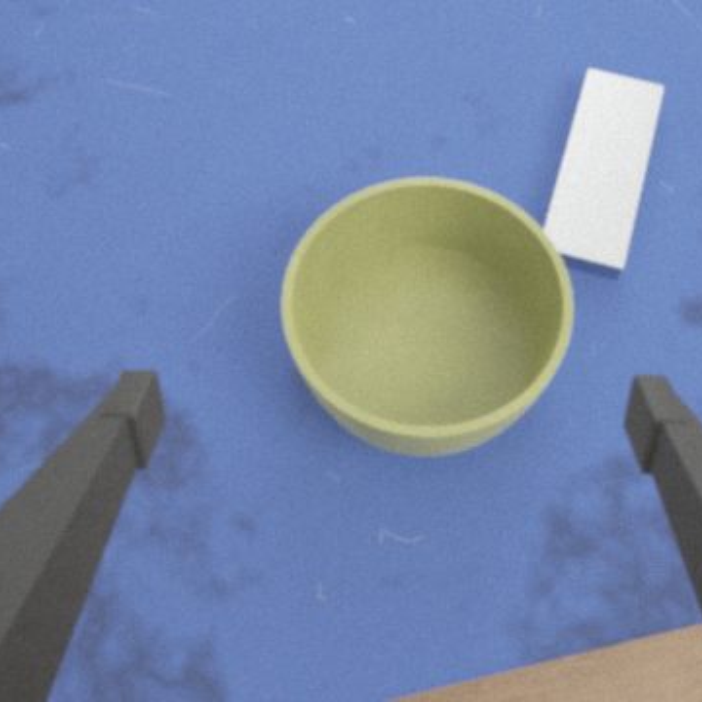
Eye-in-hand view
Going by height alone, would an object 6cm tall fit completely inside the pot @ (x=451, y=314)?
no

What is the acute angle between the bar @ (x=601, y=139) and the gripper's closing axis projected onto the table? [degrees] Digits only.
73

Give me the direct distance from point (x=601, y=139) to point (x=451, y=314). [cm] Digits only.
11

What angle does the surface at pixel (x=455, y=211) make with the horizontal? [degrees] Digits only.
85

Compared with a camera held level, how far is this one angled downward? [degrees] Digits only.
66

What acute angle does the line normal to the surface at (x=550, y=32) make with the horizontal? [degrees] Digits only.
90

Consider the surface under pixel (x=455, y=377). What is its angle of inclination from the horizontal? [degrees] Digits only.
0

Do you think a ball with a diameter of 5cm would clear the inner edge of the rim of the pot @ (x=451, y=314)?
yes

